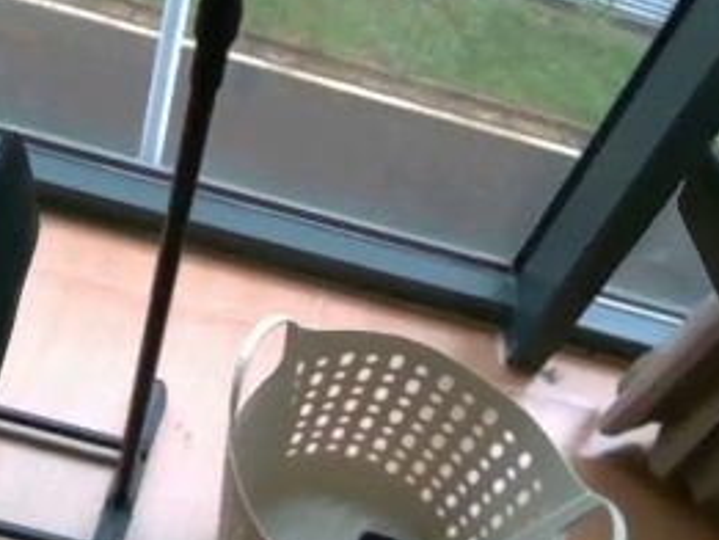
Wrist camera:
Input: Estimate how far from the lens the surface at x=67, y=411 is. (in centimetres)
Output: 115.0cm
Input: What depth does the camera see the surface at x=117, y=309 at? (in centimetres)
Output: 125.2cm
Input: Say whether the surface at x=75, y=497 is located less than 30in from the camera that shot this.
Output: nope
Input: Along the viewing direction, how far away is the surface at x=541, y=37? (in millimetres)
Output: 1270mm
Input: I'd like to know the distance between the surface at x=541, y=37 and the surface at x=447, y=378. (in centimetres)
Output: 51.7cm
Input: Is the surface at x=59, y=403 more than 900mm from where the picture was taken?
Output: yep
